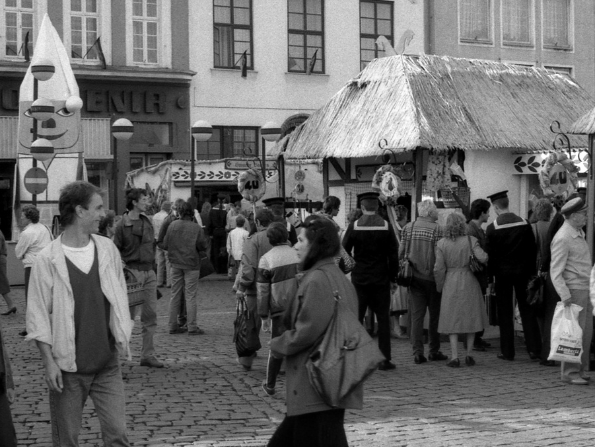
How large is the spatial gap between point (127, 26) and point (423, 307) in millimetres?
22169

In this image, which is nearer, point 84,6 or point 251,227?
point 251,227

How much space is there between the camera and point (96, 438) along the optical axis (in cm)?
886

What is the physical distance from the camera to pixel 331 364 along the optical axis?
6.03 metres

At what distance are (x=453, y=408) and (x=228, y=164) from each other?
18347 mm

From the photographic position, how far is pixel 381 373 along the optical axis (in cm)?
1209

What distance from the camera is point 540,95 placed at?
1802cm

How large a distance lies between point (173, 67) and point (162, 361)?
845 inches

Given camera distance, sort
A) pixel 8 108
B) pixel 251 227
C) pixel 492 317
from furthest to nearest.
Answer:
1. pixel 8 108
2. pixel 251 227
3. pixel 492 317

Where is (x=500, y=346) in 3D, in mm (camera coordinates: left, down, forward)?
(-2303, 1388, 12979)

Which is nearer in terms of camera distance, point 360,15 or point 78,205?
point 78,205

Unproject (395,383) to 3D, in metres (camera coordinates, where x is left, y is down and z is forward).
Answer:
(-0.98, 1.58, 11.43)

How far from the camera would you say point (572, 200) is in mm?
11672

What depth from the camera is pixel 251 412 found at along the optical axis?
987cm

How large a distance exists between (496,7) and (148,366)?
28.3 meters

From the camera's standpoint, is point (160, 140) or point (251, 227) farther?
point (160, 140)

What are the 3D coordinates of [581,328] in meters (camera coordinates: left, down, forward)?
(-2.83, 1.04, 11.36)

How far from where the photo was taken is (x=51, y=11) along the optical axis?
106 ft

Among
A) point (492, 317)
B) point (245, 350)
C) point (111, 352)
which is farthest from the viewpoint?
point (492, 317)

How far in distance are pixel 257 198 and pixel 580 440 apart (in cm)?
1692

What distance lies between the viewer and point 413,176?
16498 millimetres

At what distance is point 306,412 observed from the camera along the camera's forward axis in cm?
610

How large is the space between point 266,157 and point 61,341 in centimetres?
1974
